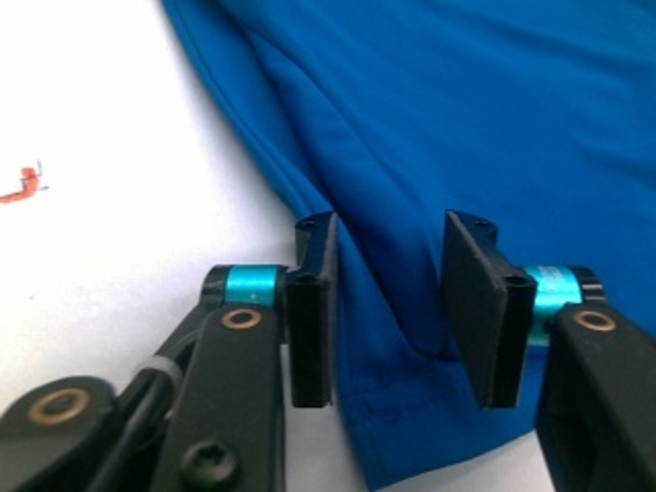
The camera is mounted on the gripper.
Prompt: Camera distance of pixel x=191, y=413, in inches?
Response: 2.1 inches

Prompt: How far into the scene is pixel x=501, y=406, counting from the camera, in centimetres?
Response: 7.8 centimetres

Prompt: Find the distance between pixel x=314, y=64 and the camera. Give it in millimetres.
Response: 138 millimetres

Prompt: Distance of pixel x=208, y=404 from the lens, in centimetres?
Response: 5.4 centimetres

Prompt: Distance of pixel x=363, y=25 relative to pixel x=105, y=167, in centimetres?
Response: 10.4 centimetres

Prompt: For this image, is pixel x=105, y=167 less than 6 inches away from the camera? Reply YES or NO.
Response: YES

